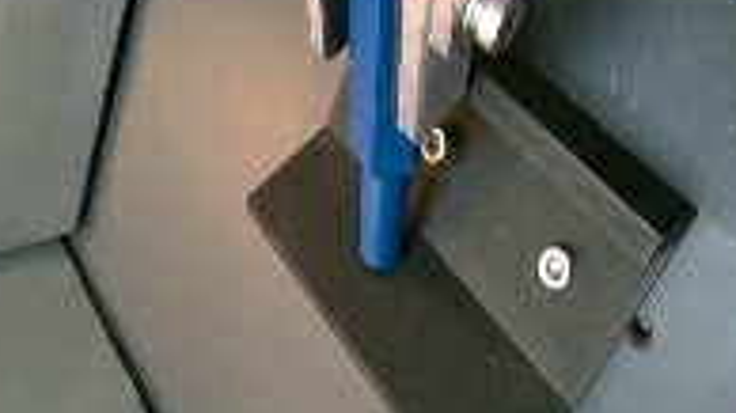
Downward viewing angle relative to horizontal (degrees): 53
